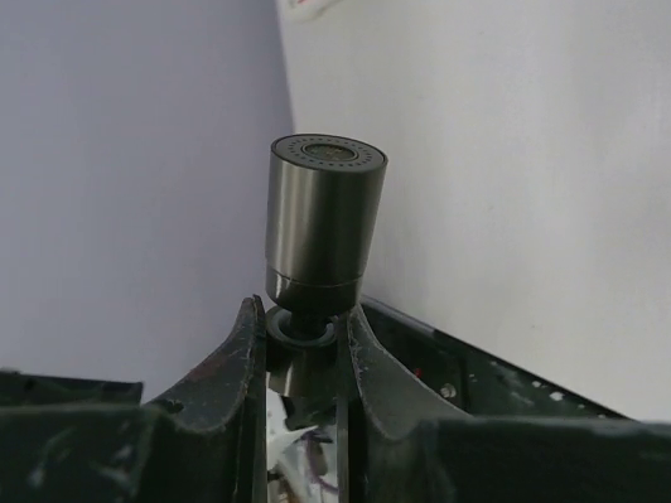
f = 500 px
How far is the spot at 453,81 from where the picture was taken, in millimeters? In this image, the depth of the spot at 453,81 is roughly 389 millimeters.
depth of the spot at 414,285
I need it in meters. The spot at 414,285 lies at roughly 0.508 meters from the camera.
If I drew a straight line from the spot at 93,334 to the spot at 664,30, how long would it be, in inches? The straight-line distance between the spot at 93,334 and the spot at 664,30 is 28.0 inches.
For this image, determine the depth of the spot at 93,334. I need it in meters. The spot at 93,334 appears at a camera distance of 0.690 meters.
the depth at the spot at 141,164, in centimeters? In this image, the depth of the spot at 141,164 is roughly 67.7 centimeters.
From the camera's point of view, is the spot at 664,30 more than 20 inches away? No.
